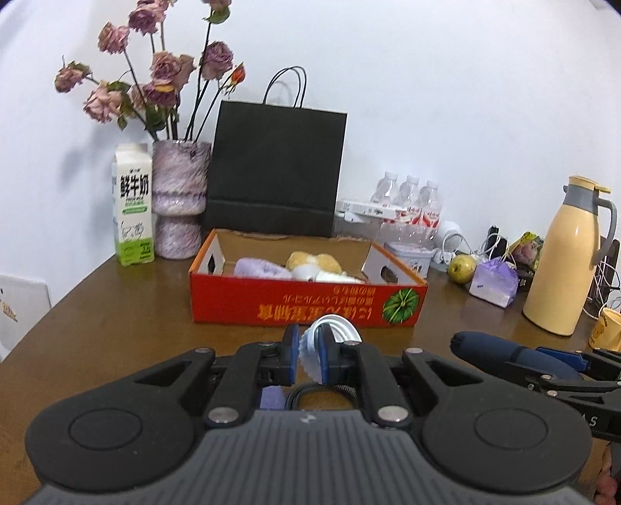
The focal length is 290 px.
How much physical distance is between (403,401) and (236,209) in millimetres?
523

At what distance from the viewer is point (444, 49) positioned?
1.917 feet

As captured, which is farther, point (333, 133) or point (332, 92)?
point (332, 92)

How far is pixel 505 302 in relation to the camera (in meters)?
0.508

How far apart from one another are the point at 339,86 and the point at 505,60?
0.615 m

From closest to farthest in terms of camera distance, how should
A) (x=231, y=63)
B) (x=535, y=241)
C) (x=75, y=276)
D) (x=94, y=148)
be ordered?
(x=231, y=63) → (x=94, y=148) → (x=75, y=276) → (x=535, y=241)

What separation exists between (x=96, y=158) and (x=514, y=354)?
2.749ft

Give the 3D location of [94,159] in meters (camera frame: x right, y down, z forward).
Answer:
(-0.534, -0.248, 0.541)

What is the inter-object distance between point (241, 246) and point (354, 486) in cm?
53.6

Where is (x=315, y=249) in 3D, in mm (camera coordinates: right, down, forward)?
(12, -19, 578)

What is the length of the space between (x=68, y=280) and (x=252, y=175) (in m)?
0.629

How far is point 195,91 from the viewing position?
0.544m

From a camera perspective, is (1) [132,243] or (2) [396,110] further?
(2) [396,110]

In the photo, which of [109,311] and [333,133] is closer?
[109,311]

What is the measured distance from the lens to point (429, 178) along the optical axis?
0.704m

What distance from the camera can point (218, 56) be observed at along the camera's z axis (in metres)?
0.376

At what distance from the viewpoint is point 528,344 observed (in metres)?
0.377

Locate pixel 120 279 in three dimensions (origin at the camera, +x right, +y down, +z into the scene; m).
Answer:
(-0.329, 0.035, 0.426)

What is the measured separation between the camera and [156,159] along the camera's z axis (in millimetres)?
476

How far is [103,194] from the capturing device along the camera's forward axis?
57.4 cm

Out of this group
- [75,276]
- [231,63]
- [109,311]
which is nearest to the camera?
[109,311]

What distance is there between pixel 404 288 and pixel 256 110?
41.5 centimetres

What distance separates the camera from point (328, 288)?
36.1 centimetres
